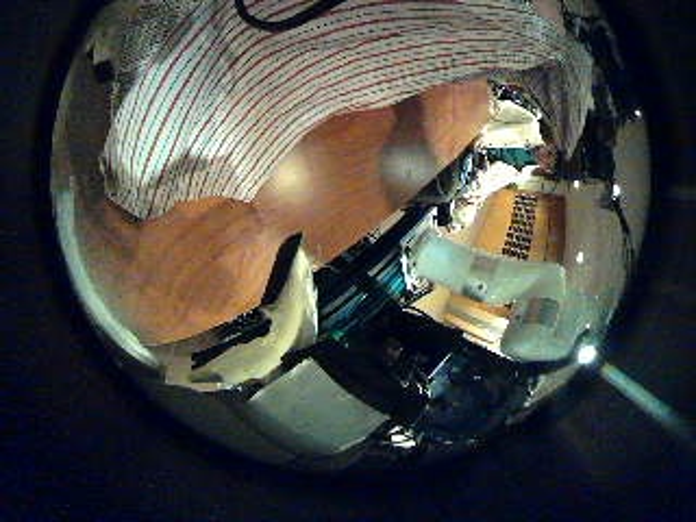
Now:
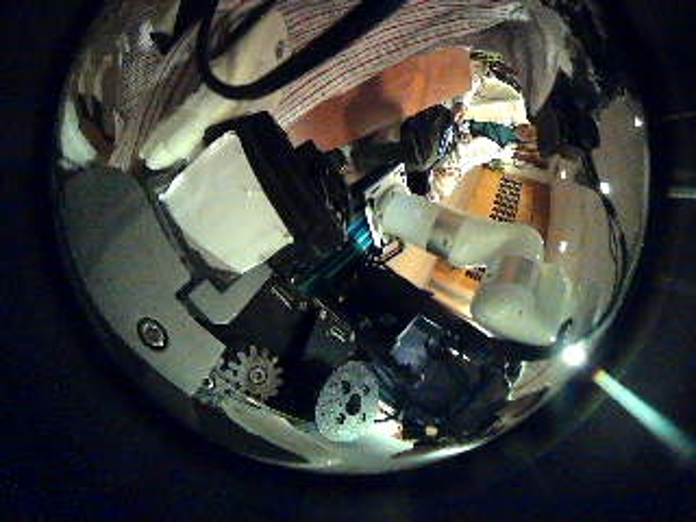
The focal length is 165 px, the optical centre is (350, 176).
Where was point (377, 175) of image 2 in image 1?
[411, 222]
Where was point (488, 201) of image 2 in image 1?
[504, 220]
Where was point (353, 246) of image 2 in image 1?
[387, 292]
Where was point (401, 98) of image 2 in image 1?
[440, 151]
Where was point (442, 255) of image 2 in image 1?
[478, 299]
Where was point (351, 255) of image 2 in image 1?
[385, 300]
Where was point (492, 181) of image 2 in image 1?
[508, 199]
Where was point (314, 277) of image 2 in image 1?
[350, 324]
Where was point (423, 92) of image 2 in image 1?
[455, 138]
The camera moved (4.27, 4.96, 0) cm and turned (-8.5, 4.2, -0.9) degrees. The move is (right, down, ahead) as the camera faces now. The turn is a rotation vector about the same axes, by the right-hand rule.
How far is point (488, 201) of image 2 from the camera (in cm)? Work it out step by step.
In image 1: (504, 220)
Lens distortion: too large to triangulate
Depth ≈ 415.5 cm
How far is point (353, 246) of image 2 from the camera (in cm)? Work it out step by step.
In image 1: (387, 292)
Lens distortion: too large to triangulate
Depth ≈ 32.5 cm
